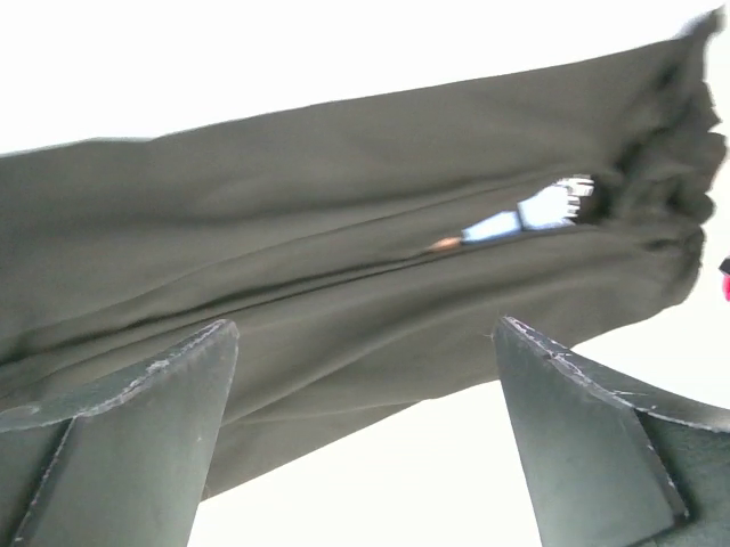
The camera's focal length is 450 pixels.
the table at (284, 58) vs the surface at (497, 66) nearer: table at (284, 58)
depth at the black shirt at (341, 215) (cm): 25.3
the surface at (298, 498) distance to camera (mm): 301
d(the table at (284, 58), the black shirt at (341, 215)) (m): 0.086
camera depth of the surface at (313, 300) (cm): 25.6
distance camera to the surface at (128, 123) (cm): 19.6
